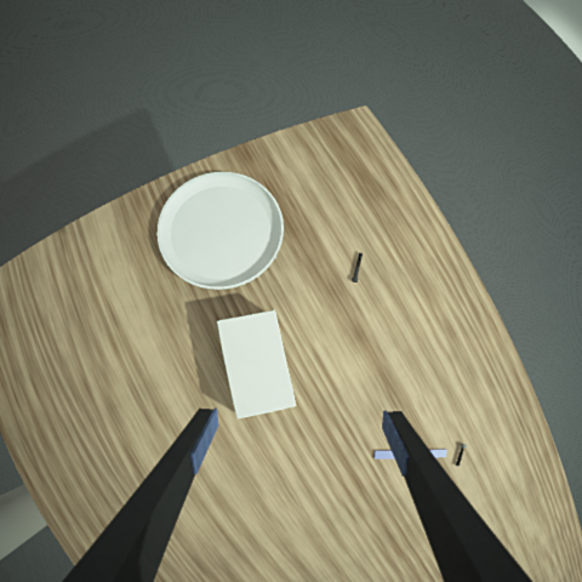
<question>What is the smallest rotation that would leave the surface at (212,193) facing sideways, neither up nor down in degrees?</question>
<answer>89°</answer>
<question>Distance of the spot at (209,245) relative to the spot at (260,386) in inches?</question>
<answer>7 inches</answer>
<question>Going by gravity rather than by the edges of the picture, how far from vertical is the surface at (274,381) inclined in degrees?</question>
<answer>90°</answer>
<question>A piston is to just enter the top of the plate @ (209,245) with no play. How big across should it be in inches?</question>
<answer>6 inches</answer>
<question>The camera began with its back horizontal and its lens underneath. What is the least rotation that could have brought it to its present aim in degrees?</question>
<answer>15°</answer>
